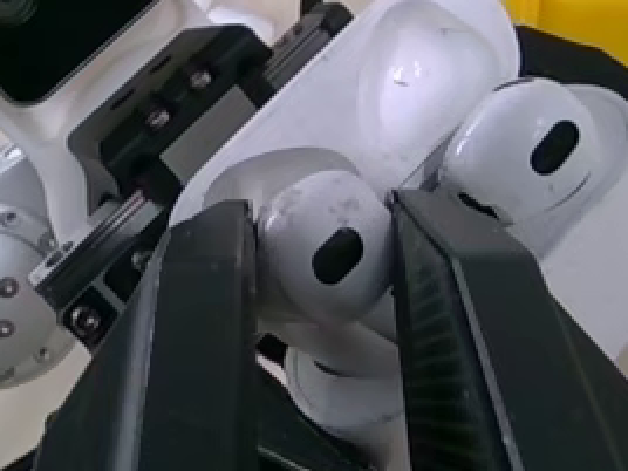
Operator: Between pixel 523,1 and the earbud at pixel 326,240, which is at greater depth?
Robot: pixel 523,1
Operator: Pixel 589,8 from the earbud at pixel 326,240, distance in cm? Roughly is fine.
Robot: 22
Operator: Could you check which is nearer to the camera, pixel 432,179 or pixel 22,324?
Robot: pixel 432,179
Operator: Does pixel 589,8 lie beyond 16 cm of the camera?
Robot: Yes
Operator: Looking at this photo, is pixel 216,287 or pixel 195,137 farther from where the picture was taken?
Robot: pixel 195,137
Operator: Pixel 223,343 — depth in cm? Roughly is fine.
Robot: 7
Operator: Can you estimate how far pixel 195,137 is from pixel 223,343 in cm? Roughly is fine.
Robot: 10
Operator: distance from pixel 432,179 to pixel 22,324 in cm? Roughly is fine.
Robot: 16
